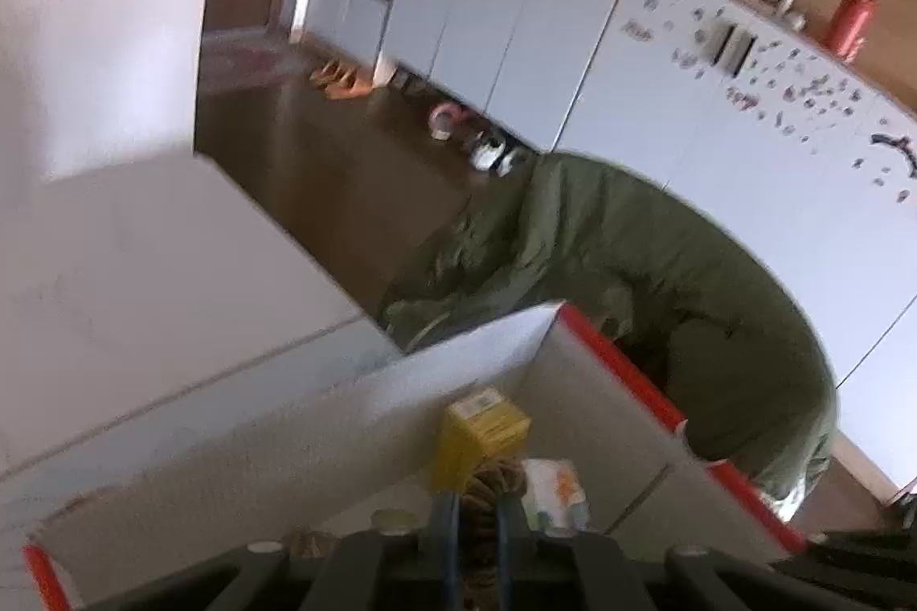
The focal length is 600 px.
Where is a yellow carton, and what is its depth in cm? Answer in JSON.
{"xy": [484, 428], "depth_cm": 29.2}
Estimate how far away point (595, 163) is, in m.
0.67
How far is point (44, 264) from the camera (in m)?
0.36
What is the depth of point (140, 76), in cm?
98.8
